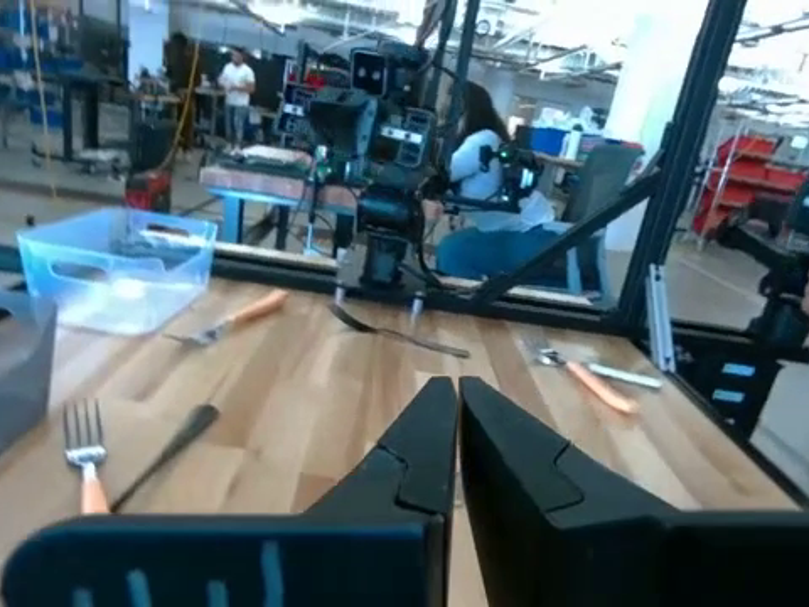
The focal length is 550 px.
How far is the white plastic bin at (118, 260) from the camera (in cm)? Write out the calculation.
True size ≈ 19.4 cm
Opposite edges: (22, 256), (206, 283)
Apparent size = √((206 − 22)² + (283 − 256)²) = 186 px
Distance from the camera = focal length × true size ÷ apparent size = 550 × 19.4 ÷ 186 = 57.4 cm
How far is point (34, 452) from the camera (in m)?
0.36
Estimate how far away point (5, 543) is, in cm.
29.2
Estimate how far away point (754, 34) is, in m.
4.14
